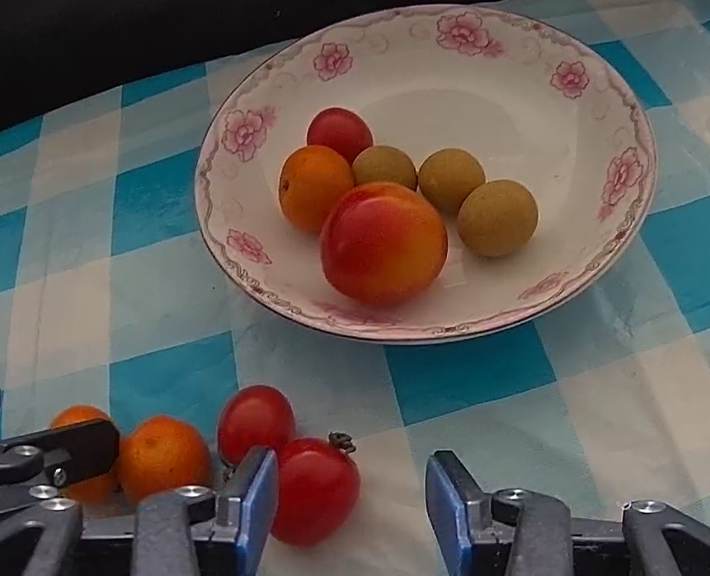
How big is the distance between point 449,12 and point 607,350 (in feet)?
0.575

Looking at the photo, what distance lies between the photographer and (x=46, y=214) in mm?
295

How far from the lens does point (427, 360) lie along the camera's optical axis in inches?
8.60

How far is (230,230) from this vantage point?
231 mm

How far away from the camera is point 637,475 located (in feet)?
0.594

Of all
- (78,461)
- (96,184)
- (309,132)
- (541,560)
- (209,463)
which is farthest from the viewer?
(96,184)

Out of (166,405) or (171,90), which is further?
(171,90)

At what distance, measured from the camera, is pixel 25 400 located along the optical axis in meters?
0.235

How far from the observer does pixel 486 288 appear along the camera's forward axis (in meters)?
0.217

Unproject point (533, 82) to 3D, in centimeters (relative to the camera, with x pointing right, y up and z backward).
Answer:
(8.1, 9.4, -26.3)

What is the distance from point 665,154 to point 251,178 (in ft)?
0.599

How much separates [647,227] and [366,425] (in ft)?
0.451

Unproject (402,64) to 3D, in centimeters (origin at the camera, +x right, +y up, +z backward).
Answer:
(2.3, 10.8, -28.5)

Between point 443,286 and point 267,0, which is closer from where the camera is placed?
point 443,286

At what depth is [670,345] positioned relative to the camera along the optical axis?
202 millimetres

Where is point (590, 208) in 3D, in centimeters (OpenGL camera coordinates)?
(9.0, 3.1, -22.3)

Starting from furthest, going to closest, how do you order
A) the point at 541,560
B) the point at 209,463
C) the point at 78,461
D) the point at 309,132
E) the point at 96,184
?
the point at 96,184 > the point at 309,132 > the point at 209,463 > the point at 78,461 > the point at 541,560

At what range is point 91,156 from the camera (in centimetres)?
31.4

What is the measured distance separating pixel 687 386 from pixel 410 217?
114 millimetres

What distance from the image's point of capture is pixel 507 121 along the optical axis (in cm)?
26.3

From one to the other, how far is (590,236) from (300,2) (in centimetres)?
21.9

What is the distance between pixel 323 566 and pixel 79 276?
6.81 inches
